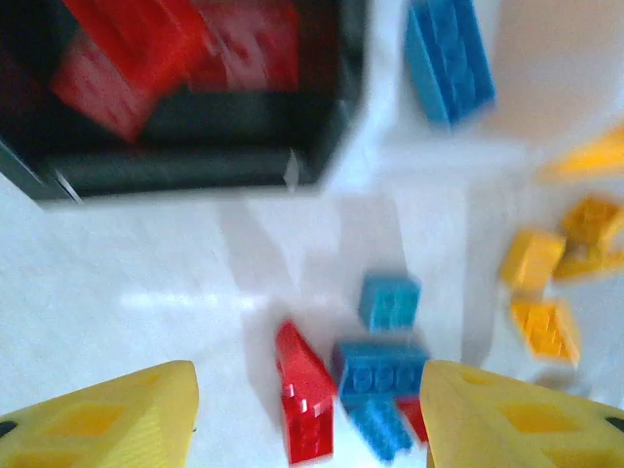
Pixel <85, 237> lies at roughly 19.3 cm from the camera.
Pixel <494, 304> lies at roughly 28.8 cm from the camera.
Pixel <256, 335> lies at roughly 24.1 cm from the camera.
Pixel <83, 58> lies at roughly 14.8 cm from the camera.
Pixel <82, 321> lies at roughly 20.7 cm from the camera.
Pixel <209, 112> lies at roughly 18.4 cm from the camera.
